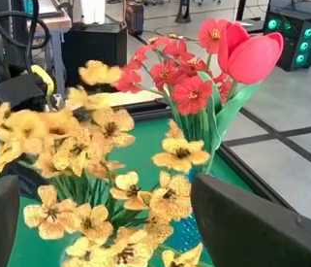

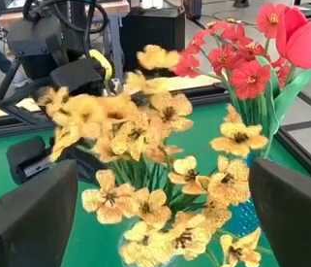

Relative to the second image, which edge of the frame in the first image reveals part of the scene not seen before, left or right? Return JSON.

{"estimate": "right"}

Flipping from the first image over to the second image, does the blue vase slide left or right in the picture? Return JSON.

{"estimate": "right"}

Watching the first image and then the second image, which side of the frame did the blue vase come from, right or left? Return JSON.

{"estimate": "left"}

